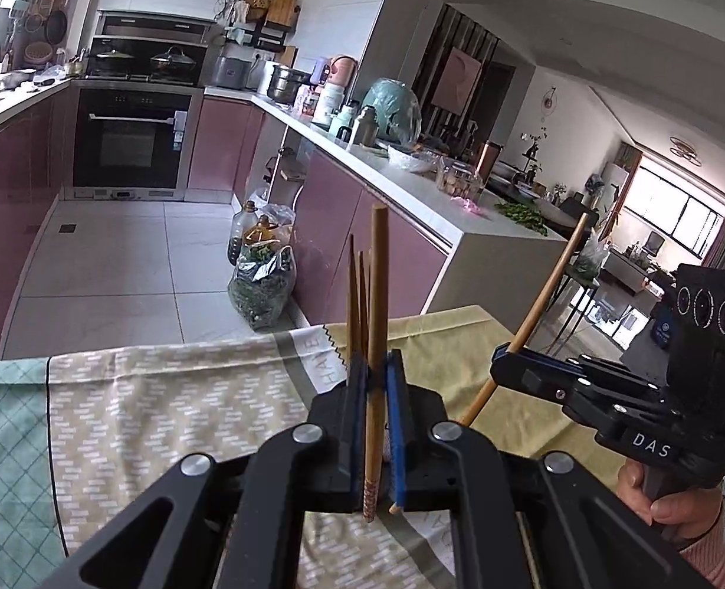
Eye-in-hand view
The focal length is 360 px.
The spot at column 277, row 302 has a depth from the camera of 1.481 m.
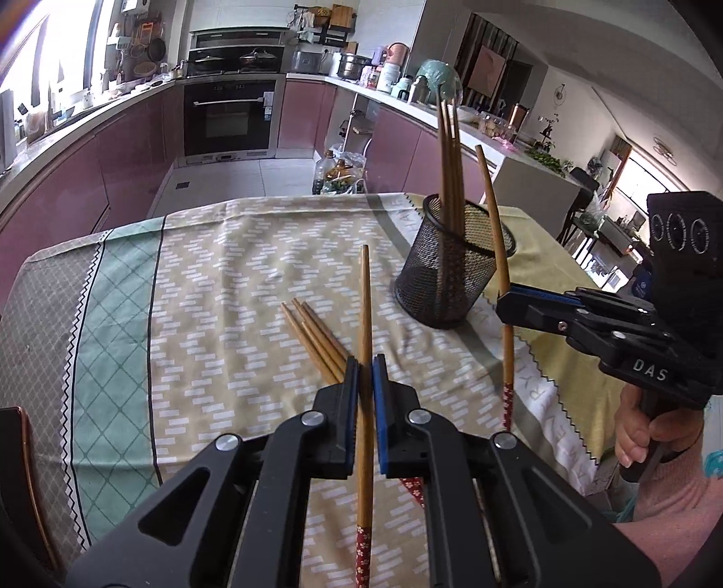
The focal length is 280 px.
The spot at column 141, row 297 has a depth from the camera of 0.196 m.
